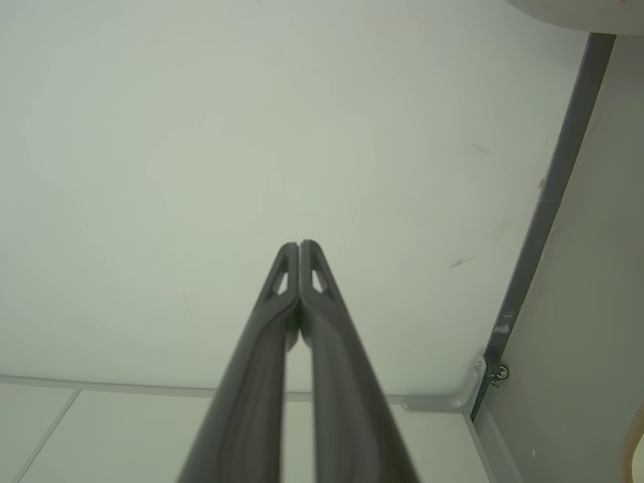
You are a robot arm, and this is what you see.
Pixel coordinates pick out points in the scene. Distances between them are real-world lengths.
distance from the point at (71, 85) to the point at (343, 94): 532 millimeters.
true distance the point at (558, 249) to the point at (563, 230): 46 millimeters.
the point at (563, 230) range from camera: 785 millimeters.
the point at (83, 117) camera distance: 632 millimeters.
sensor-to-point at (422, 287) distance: 897 millimeters.
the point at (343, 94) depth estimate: 665 millimeters.
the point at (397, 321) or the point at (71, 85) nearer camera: The point at (71, 85).
